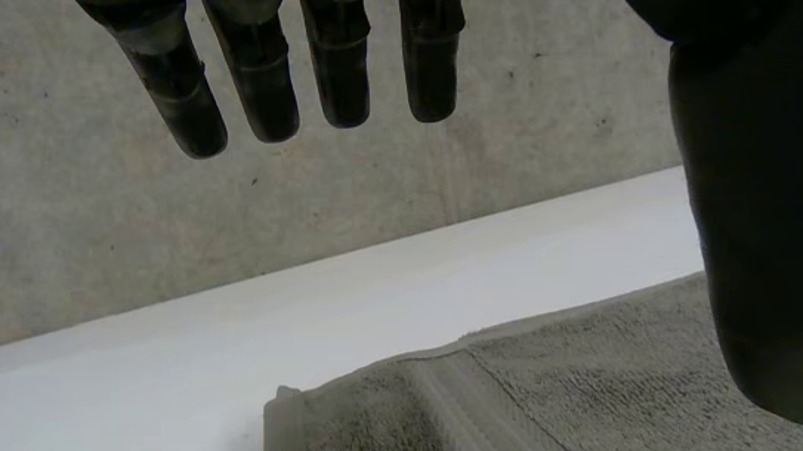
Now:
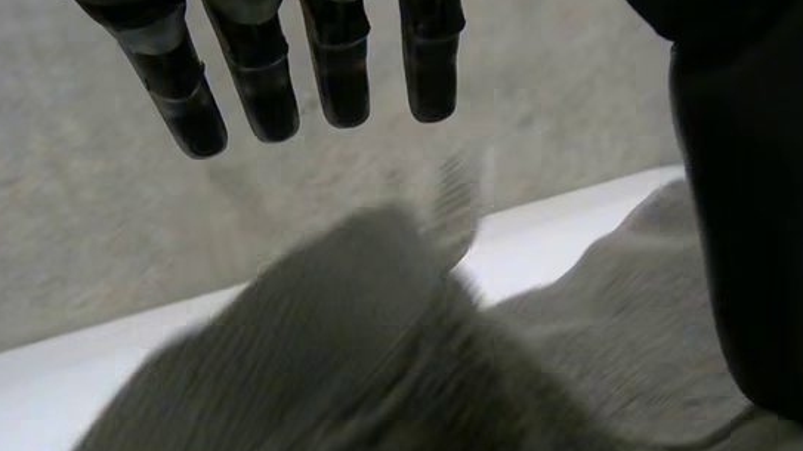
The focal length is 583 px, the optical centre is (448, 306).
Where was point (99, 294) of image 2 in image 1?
[355, 225]
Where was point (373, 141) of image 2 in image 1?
[587, 90]
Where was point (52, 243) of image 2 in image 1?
[324, 180]
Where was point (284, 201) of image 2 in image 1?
[506, 147]
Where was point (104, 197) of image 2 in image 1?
[364, 141]
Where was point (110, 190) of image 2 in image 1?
[369, 135]
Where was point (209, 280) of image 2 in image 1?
[439, 216]
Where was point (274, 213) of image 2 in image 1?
[496, 158]
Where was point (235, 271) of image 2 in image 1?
[461, 209]
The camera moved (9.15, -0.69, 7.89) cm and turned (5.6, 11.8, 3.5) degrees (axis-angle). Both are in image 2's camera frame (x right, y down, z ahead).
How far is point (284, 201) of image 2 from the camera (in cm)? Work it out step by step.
In image 1: (506, 147)
Lens distortion: small
Corrected for the turn = (506, 147) rotated by (-5.6, -11.8, -3.5) degrees = (378, 207)
Disparity in x = 378 - 284 = 94 px
Pixels from centre = 378 - 448 = -70 px
Depth = (focal length · move right - pixels from centre · move ahead) / disparity = (583 · 9.15 - (-70) · 7.89) / 94 = (5334.45 - (-552.3)) / 94 = 5886.75 / 94 = 62.6 cm
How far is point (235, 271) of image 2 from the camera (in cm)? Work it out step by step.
In image 1: (461, 209)
Lens distortion: small
Corrected for the turn = (461, 209) rotated by (-5.6, -11.8, -3.5) degrees = (336, 269)
Disparity in x = 336 - 235 = 101 px
Pixels from centre = 336 - 448 = -112 px
Depth = (focal length · move right - pixels from centre · move ahead) / disparity = (583 · 9.15 - (-112) · 7.89) / 101 = (5334.45 - (-883.68)) / 101 = 6218.13 / 101 = 61.6 cm
